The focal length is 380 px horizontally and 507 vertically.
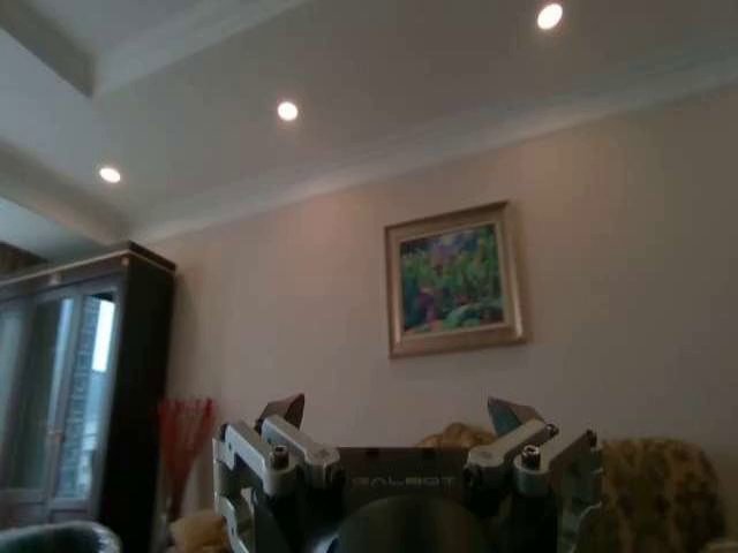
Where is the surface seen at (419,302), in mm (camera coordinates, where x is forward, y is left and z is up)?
(2368, -299, -93)

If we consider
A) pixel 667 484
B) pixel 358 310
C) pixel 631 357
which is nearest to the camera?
pixel 667 484

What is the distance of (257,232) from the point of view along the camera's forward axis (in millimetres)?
2928

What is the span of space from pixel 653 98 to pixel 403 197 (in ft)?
4.96

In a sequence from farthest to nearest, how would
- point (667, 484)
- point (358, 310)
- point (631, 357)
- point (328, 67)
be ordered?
point (358, 310)
point (328, 67)
point (631, 357)
point (667, 484)

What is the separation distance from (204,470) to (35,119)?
6.704 feet

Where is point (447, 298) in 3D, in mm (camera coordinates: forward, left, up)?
(2316, -470, -75)

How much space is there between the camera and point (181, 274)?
10.184 ft

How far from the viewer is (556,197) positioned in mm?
2222

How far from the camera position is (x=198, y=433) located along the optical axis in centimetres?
259.1

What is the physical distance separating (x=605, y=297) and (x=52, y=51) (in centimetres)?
323.7

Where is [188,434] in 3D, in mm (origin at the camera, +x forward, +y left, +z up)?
(2575, 1262, -788)

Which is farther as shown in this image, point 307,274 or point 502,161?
point 307,274

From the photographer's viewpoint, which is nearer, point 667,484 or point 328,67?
point 667,484

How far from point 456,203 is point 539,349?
0.84m

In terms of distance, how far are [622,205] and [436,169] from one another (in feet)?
3.58

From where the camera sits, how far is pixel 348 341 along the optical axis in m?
2.46

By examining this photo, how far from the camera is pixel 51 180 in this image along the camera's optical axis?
115.40 inches

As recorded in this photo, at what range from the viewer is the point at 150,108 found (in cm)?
238.2

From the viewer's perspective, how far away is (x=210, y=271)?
3.00m

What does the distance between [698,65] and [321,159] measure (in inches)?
91.25

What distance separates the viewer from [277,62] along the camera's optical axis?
7.019 feet

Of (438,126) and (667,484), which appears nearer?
(667,484)
